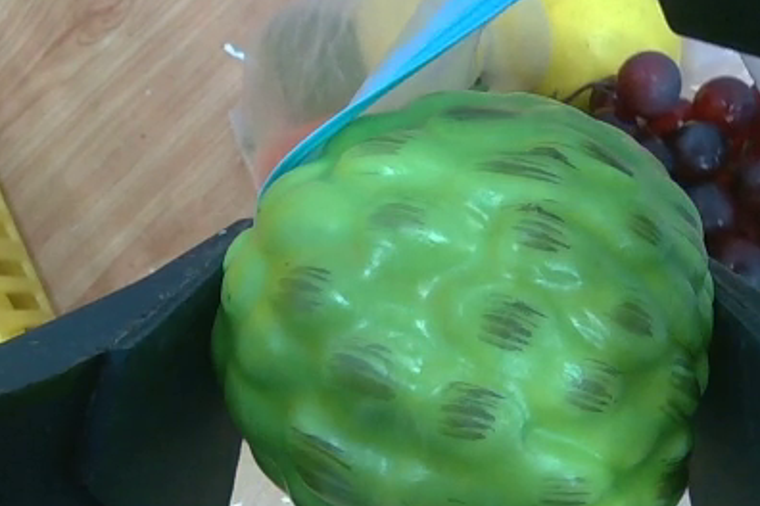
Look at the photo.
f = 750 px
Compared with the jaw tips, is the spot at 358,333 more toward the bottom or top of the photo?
bottom
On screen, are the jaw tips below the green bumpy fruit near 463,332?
no
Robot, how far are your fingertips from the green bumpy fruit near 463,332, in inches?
2.6
